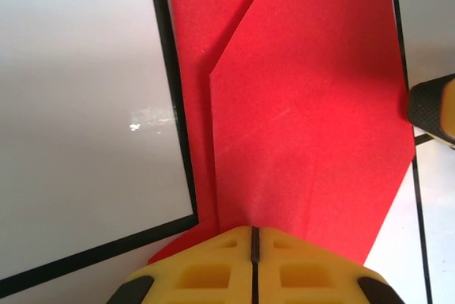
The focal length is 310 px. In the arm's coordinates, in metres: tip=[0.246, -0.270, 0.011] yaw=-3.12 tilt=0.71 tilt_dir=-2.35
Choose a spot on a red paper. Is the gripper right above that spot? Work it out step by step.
Red paper: pixel (313, 138)
Spot straight below the gripper: (249, 239)
Offset right in the picture: about 0.022 m
Offset up in the picture: about 0.032 m
Picture right, in the arm's axes = (cos(yaw), sin(yaw)) = (cos(-3.12), sin(-3.12)) = (-1.000, -0.022)
Picture up, in the arm's axes = (-sin(yaw), cos(yaw)) = (0.022, -1.000)
Move = offset right * picture right + offset up * picture up = 0.022 * (-1.000, -0.022) + 0.032 * (0.022, -1.000) = (-0.021, -0.032) m
New position = tip + move = (0.246, -0.270) + (-0.021, -0.032) = (0.225, -0.302) m
Distance to move = sqrt((-0.021)^2 + (-0.032)^2) = 0.038 m
Lined up (within 0.02 m)? 0.038 >= 0.02, so no
